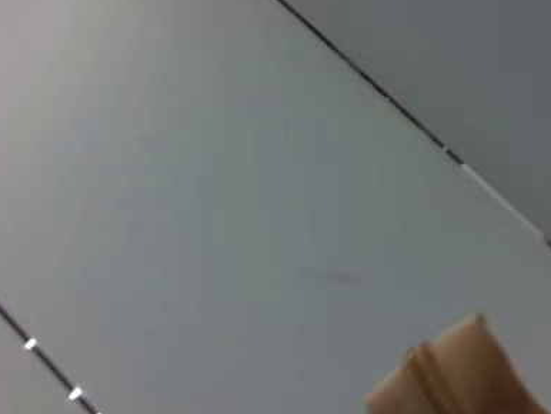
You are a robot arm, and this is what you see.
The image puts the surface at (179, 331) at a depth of 79.2 cm.
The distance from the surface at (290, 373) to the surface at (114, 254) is 19.7 cm.
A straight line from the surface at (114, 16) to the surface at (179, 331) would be 33.6 cm long.
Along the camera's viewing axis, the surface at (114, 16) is 90.1 cm out.
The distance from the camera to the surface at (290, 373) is 77.8 cm.
